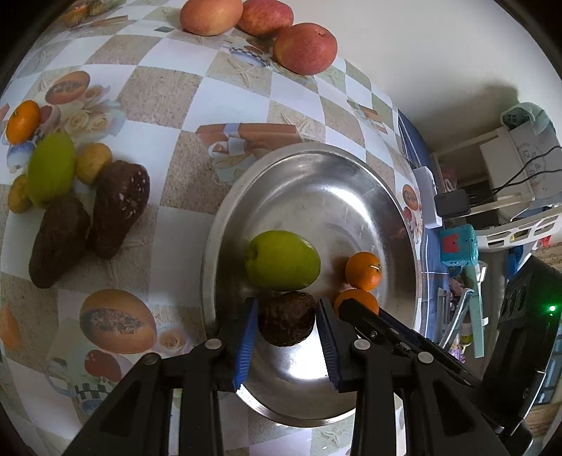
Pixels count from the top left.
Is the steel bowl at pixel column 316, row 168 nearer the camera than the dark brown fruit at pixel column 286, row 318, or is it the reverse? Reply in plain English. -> The dark brown fruit sits closer.
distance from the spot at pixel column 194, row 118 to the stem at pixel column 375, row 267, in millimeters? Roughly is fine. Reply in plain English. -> Estimated: 193 mm.
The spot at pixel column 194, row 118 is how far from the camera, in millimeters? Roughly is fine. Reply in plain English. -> It's roughly 136 mm from the lens.
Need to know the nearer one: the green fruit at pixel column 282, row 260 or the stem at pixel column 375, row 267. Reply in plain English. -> the green fruit
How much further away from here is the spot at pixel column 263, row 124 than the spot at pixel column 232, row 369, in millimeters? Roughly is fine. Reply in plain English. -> That's about 98 mm.
